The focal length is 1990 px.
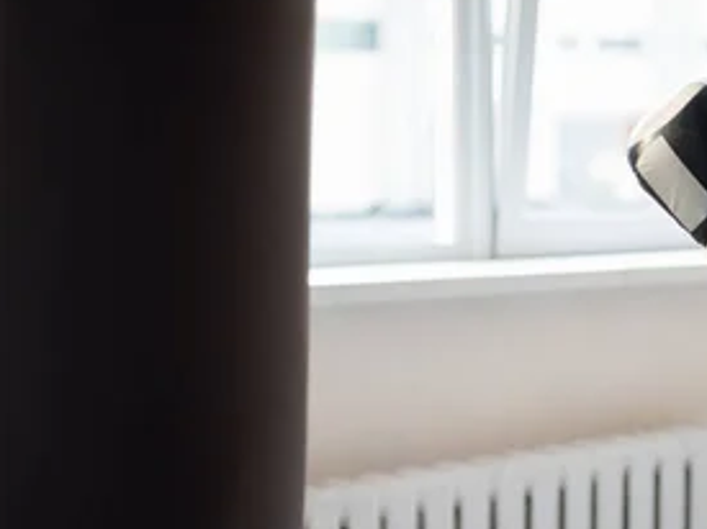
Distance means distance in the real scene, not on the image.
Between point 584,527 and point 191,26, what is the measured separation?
6.86ft

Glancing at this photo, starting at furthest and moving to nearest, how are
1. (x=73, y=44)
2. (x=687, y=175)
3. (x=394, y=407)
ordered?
(x=394, y=407) → (x=687, y=175) → (x=73, y=44)

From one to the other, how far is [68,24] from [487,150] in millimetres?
2277

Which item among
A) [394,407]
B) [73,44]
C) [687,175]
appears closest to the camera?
[73,44]

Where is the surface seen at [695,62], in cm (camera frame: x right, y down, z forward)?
(69, -41, 402)

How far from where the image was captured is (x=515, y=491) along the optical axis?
330 centimetres

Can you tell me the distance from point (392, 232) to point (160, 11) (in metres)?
2.21

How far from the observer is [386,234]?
3627 millimetres

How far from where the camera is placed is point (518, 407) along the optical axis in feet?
11.6

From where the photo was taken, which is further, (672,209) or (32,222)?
(672,209)

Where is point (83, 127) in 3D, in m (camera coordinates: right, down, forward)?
(-0.19, -0.10, 1.44)

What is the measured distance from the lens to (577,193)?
3878mm

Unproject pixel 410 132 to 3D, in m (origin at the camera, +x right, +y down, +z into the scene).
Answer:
(0.10, -0.24, 3.68)

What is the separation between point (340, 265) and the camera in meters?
3.52

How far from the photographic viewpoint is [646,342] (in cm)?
370

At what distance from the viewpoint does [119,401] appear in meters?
1.46

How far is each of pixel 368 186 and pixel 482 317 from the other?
0.35m

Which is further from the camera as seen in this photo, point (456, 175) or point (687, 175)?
point (456, 175)

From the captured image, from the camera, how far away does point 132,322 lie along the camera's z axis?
145 cm

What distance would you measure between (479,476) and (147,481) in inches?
72.2

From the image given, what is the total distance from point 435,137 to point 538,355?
1.51ft

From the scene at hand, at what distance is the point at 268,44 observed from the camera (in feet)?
4.95

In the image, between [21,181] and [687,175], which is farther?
[687,175]
